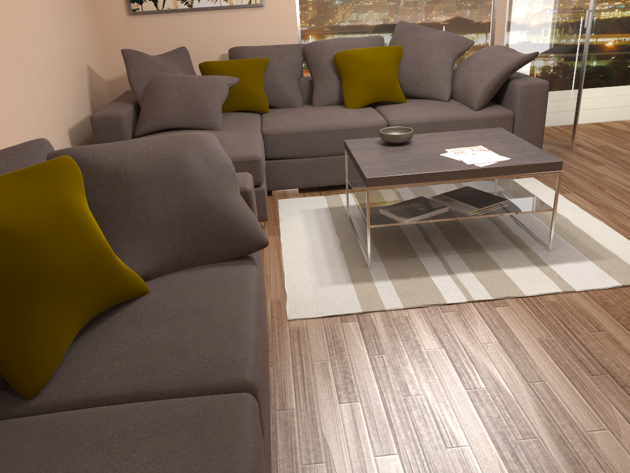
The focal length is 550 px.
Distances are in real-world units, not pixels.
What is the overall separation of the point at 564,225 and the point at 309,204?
5.92 feet

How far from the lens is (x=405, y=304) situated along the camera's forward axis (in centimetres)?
280

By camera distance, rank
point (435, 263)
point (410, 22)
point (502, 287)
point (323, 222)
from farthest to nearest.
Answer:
point (410, 22) → point (323, 222) → point (435, 263) → point (502, 287)

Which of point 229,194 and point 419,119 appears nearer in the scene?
point 229,194

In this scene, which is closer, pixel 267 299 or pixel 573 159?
pixel 267 299

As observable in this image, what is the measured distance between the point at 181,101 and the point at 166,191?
2318 millimetres

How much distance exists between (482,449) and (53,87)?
12.2 feet

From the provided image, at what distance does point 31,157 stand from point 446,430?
1819 mm

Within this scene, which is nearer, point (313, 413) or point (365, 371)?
point (313, 413)

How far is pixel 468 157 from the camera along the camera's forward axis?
125 inches

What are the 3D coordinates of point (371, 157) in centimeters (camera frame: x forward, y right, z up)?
(331, 34, 48)

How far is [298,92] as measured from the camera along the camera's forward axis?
4942 mm

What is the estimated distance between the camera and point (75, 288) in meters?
1.60

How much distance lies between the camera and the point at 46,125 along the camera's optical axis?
12.4 feet

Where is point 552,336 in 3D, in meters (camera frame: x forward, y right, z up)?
(2.50, 1.09, -0.46)

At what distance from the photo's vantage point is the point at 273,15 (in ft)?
17.2

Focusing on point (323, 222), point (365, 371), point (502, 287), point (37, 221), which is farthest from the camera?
point (323, 222)

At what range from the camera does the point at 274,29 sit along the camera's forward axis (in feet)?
17.3

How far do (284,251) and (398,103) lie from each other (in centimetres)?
204

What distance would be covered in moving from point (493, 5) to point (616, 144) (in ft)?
5.93

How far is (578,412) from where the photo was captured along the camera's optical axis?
80.9 inches

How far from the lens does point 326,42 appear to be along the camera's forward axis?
4.88 metres

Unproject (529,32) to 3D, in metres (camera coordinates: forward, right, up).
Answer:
(5.27, 2.07, 1.97)
